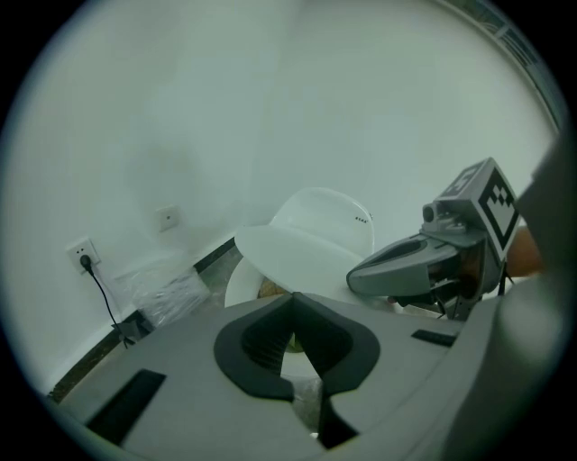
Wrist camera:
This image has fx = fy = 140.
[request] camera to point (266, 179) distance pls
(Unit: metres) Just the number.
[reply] 0.819
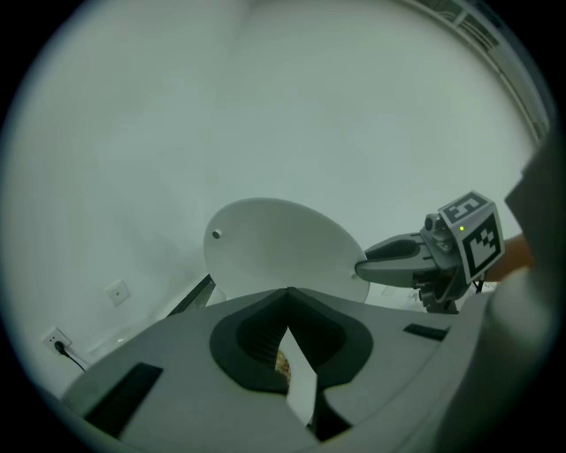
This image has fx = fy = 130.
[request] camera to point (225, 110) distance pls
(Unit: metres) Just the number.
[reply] 0.496
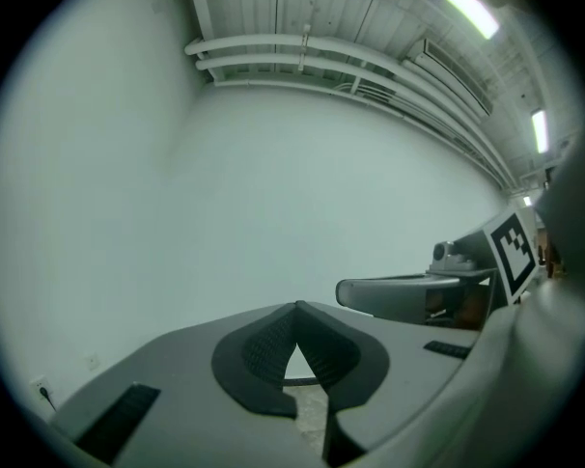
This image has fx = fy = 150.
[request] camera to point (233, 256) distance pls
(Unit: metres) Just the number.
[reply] 0.796
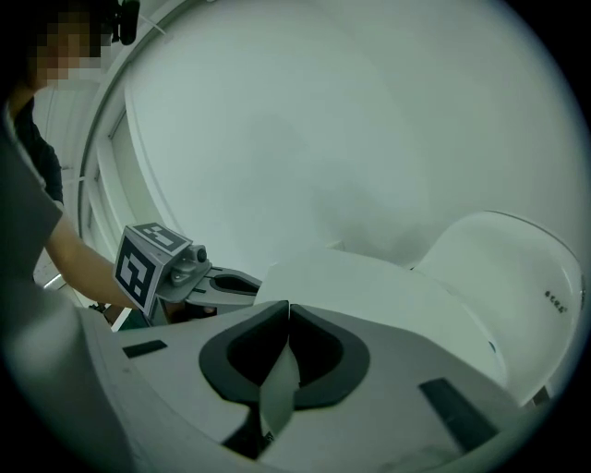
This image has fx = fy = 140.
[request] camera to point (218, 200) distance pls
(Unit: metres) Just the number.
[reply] 0.662
